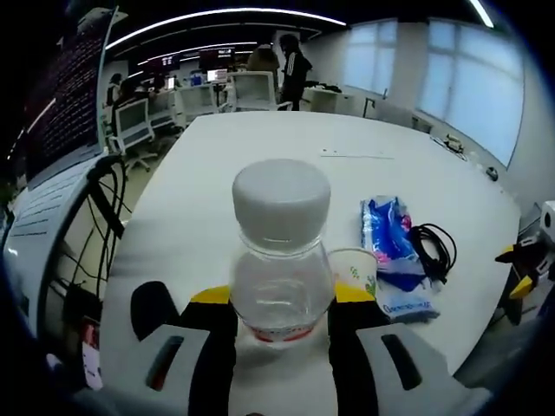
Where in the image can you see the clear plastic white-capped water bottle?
[281, 251]

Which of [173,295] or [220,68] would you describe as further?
[220,68]

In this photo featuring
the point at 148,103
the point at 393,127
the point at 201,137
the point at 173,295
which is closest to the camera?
the point at 173,295

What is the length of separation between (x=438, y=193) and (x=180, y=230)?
639 mm

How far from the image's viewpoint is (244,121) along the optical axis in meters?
0.72

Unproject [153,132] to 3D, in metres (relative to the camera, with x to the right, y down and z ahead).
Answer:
(-1.693, -0.976, 1.816)

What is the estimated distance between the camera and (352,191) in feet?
1.19

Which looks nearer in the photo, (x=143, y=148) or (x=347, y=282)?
(x=347, y=282)

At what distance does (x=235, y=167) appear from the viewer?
40.5cm

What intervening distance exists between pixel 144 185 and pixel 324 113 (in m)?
1.90

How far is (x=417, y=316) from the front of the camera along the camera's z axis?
0.523 ft

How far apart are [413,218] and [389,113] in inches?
61.08

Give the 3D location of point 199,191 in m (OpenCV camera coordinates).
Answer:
(-0.162, -0.029, 0.331)

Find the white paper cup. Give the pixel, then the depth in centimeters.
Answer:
[354, 271], 15.1 centimeters

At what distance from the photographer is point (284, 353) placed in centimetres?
14.1

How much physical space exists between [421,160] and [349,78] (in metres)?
3.96

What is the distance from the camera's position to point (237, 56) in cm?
224.9

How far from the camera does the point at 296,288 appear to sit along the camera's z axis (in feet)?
0.23

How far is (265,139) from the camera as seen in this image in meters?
0.55
